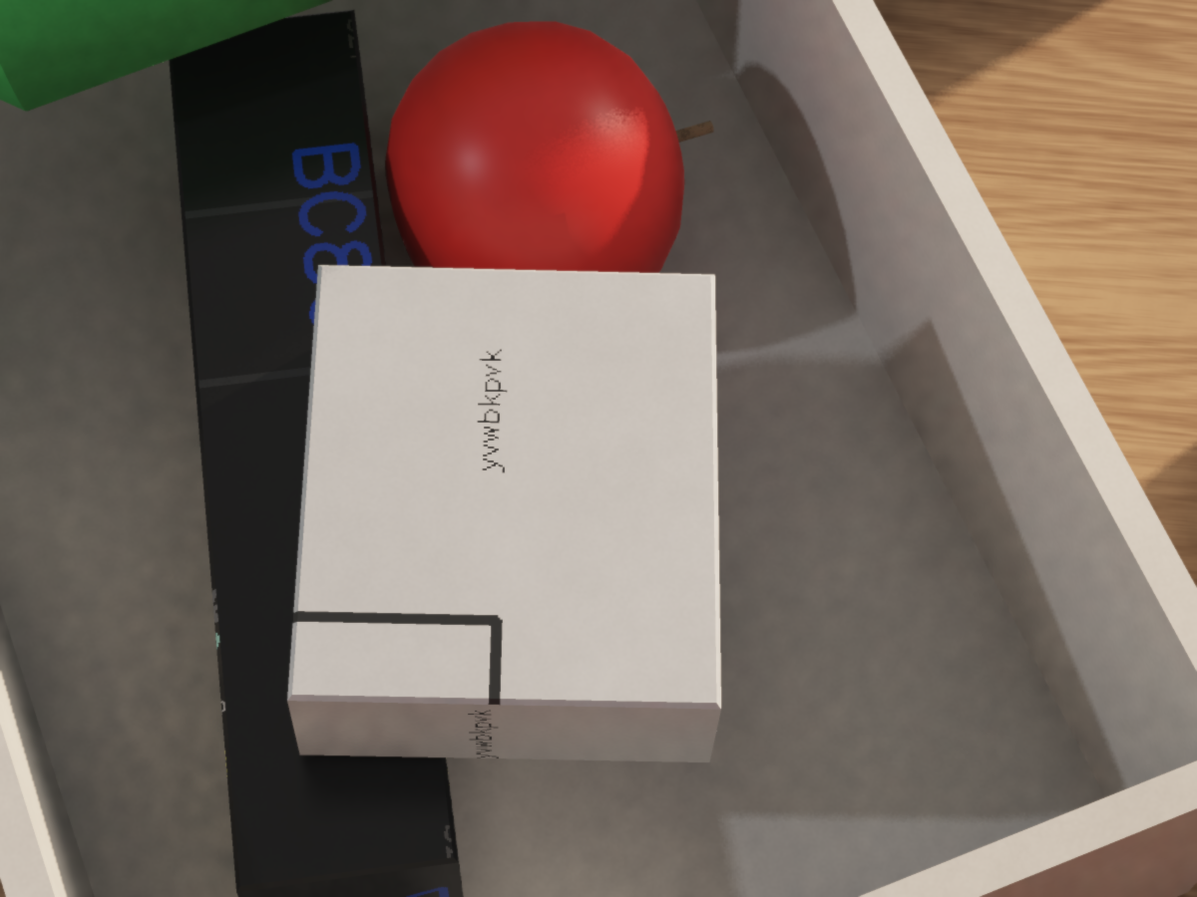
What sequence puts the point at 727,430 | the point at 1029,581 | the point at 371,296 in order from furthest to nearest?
the point at 727,430 → the point at 1029,581 → the point at 371,296

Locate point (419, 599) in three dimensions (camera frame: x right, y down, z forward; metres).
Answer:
(-0.030, 0.025, 0.405)

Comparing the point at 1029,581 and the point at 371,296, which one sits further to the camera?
the point at 1029,581

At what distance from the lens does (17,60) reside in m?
0.446

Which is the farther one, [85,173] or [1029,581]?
[85,173]

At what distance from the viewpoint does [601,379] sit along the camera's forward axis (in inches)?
16.71

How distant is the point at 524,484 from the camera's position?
16.33 inches

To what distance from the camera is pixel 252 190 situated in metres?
0.472

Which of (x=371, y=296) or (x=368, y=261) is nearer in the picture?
(x=371, y=296)

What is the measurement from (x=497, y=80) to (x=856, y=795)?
6.04 inches

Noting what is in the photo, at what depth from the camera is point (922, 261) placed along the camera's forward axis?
46.1cm

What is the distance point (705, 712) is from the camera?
1.311ft

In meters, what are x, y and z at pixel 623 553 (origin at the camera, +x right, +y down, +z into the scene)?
(0.004, 0.018, 0.410)

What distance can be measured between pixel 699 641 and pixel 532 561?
1.24 inches

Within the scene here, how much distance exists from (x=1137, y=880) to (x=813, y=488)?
108 millimetres

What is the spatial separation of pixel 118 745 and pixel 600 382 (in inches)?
4.88

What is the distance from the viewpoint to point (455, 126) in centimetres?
46.1

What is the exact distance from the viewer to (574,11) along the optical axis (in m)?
0.545

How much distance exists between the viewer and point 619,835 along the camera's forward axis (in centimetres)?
46.2

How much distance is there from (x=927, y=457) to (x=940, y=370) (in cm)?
3.0

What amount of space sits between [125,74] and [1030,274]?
19.5 centimetres

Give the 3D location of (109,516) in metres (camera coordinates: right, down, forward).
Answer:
(-0.099, 0.014, 0.489)

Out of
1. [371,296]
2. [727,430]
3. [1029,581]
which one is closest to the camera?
[371,296]
